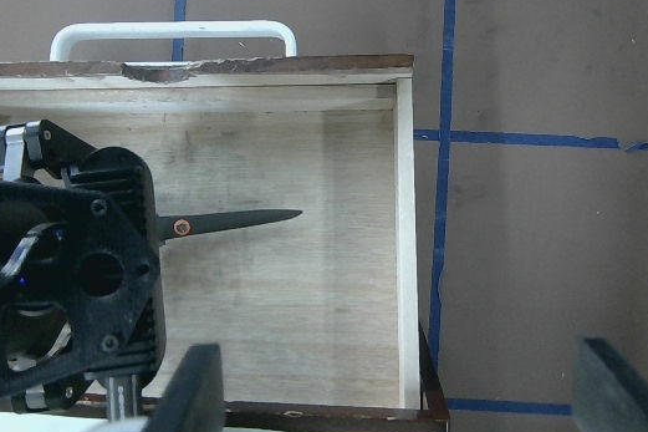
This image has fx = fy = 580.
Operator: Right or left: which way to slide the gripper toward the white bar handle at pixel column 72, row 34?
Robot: left
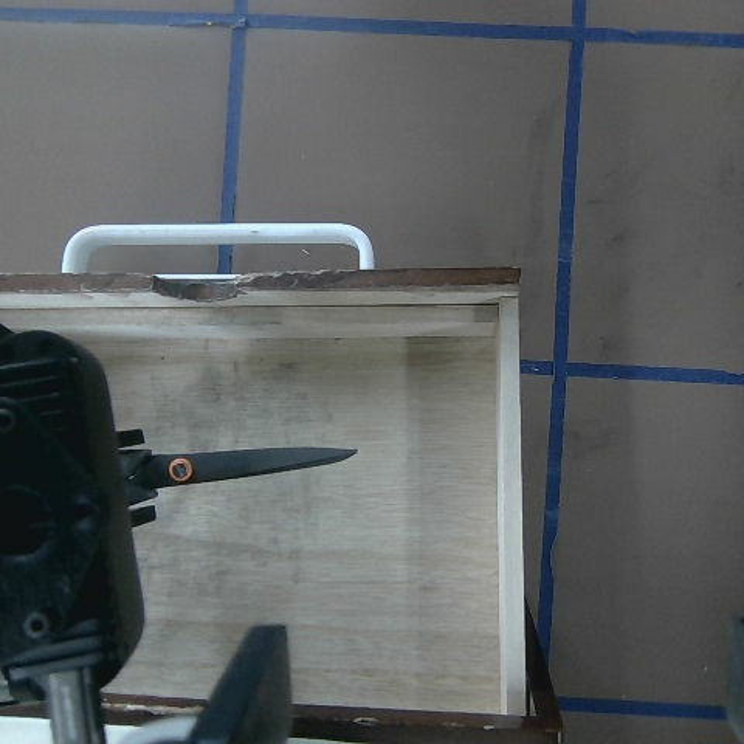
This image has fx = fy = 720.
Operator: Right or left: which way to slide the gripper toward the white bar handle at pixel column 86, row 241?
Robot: left
